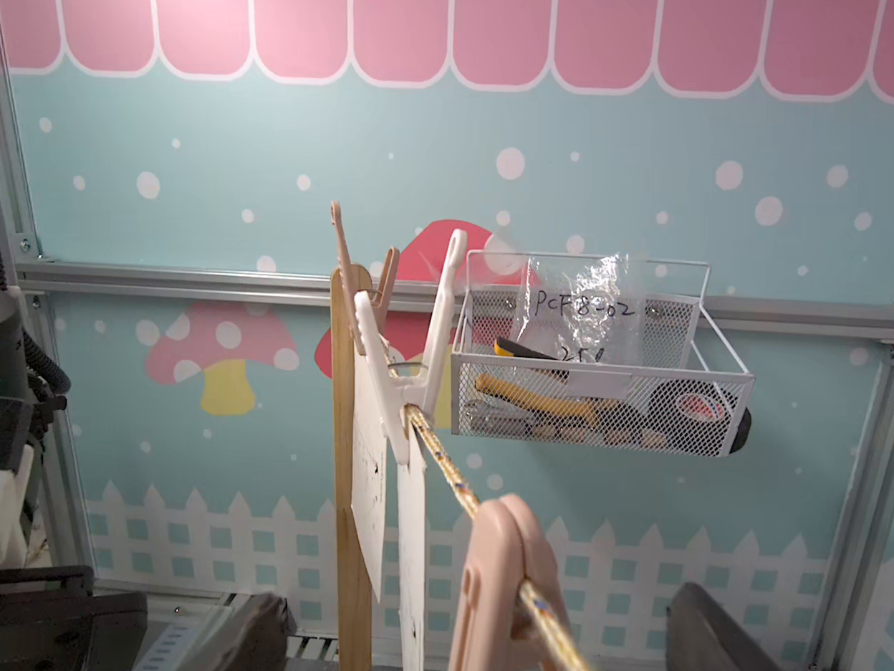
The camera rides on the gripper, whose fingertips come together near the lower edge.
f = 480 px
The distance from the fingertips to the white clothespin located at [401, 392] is 86 mm.
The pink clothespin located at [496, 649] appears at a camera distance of 89 mm.
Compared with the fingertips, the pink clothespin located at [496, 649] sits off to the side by 5 mm to the right.
